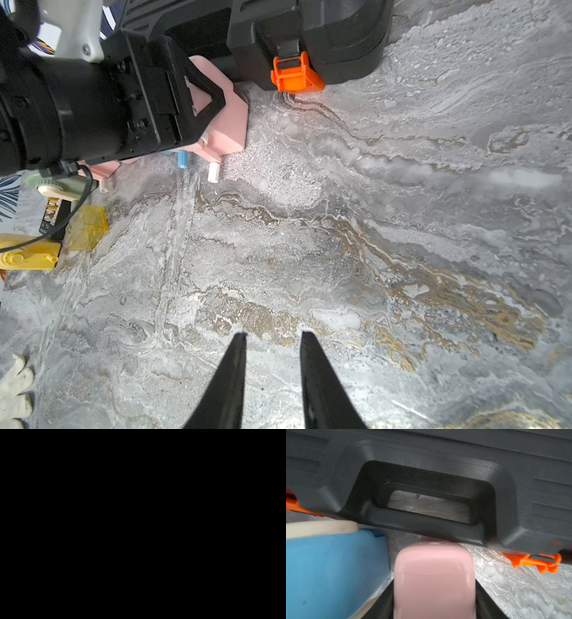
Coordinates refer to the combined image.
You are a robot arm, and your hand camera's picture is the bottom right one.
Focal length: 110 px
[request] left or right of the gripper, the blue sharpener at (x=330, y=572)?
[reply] left
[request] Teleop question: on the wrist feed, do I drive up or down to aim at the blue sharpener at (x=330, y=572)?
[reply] up
